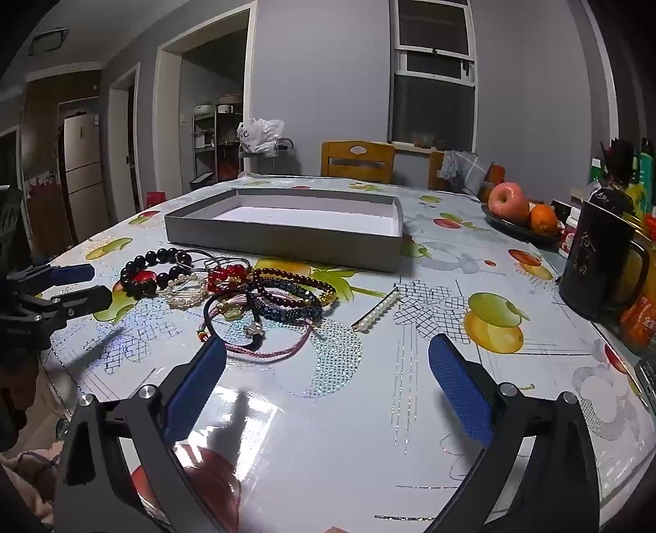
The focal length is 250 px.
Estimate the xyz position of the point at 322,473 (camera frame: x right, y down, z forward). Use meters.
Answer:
(-0.001, 0.086, 0.080)

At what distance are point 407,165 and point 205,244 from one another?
52.86 inches

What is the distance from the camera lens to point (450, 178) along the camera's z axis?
1.085 meters

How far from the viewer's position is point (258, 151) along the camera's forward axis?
1.280m

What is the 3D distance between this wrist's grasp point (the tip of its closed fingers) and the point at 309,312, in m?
0.044

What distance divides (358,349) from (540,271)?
297mm

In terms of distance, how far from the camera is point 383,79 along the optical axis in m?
1.120

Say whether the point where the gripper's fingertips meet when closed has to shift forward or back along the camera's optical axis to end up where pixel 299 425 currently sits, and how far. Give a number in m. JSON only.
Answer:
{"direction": "back", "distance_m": 0.027}

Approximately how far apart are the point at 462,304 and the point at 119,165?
3721mm

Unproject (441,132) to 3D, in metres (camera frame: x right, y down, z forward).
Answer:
(0.696, -0.818, 1.231)

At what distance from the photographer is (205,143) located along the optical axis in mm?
2258

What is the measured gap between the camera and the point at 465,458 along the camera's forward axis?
79 mm

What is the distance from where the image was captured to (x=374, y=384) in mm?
125

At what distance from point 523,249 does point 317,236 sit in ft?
1.151

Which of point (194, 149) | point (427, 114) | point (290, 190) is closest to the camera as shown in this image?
point (290, 190)

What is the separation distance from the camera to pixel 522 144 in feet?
3.238

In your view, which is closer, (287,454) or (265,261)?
(287,454)

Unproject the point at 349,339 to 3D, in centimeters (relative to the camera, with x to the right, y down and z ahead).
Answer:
(1.5, 4.5, 15.8)

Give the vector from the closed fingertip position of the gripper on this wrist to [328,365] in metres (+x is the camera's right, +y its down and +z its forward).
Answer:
(0.001, 0.019, 0.008)

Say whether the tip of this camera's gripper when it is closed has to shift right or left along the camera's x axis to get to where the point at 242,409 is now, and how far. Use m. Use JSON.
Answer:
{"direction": "left", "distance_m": 0.042}

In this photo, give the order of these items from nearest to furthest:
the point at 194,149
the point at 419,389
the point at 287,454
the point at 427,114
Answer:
the point at 287,454 → the point at 419,389 → the point at 427,114 → the point at 194,149

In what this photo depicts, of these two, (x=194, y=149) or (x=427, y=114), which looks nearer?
(x=427, y=114)

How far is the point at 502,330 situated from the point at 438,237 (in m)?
0.205

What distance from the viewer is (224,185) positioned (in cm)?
68.1

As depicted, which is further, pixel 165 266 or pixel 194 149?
pixel 194 149

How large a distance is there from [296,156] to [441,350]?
1.601 metres

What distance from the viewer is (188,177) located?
2341 mm
